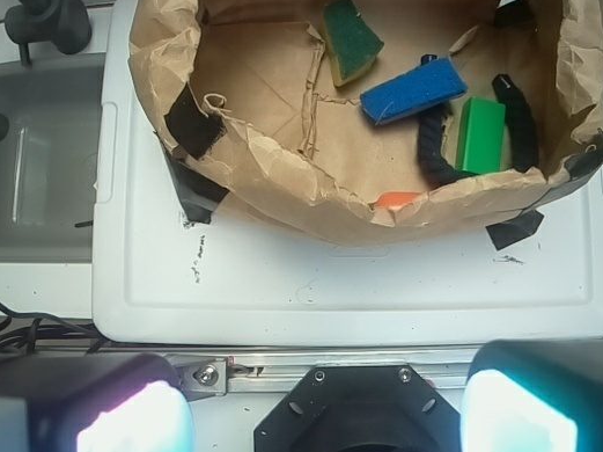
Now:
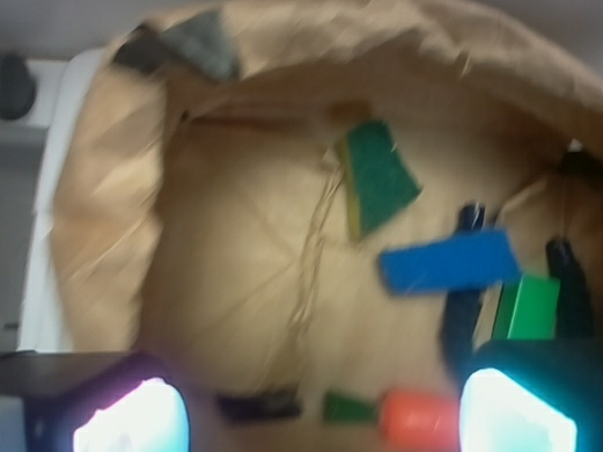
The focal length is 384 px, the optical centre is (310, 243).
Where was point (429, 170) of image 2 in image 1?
[393, 40]
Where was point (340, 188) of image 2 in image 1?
[325, 57]
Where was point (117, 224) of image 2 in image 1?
[175, 27]
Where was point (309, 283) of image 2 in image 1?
[309, 127]
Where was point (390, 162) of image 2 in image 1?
[358, 26]
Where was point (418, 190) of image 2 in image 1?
[381, 42]
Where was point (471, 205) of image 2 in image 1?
[426, 55]
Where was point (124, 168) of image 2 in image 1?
out of view
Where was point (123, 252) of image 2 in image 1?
[180, 41]
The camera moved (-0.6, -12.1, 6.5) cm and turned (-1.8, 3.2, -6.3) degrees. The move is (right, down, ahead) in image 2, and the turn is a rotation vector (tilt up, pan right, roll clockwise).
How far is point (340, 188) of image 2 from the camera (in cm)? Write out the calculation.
Same point in image 1: (325, 57)
Lens distortion: small
With the camera's turn undone = (325, 57) rotated by (1.8, -3.2, 6.3) degrees = (325, 44)
Shift in y = 44 − 188 = -144 px
Pixels from centre = 44 − 243 = -199 px
Depth = (focal length × move down − pixels from centre × move ahead) ÷ shift = (384 × (-12.1) − (-199) × 6.5) ÷ (-144) = (-4646.4 − (-1293.5)) ÷ (-144) = -3352.9 ÷ (-144) = 23.3 cm
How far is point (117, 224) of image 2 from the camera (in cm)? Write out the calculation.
Same point in image 1: (175, 27)
Lens distortion: too large to triangulate
Estimated depth ≈ 12.1 cm
